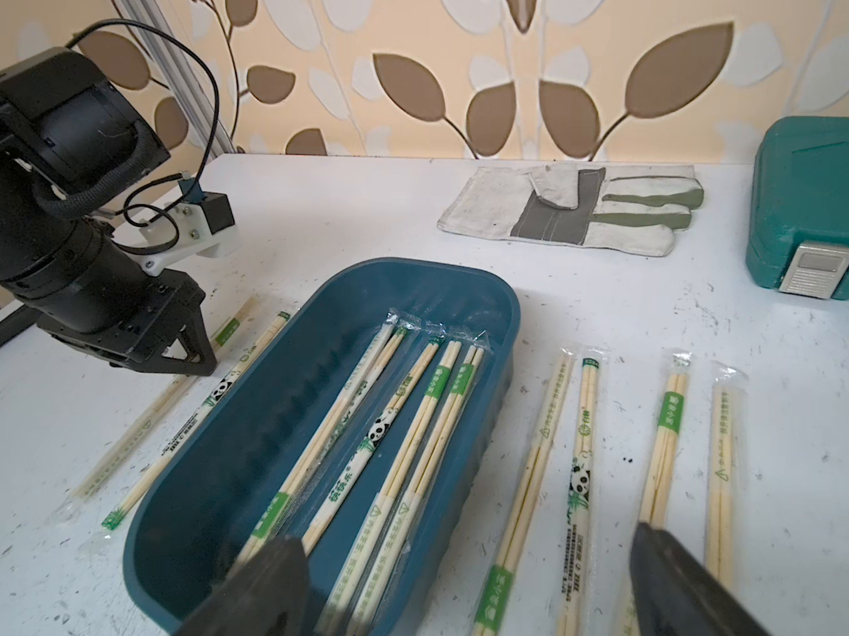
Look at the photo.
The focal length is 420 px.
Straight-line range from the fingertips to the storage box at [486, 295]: 23.1 cm.
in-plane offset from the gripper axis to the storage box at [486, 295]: Right by 1.7 cm / down by 3.5 cm.
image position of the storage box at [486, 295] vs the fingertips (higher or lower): Higher.
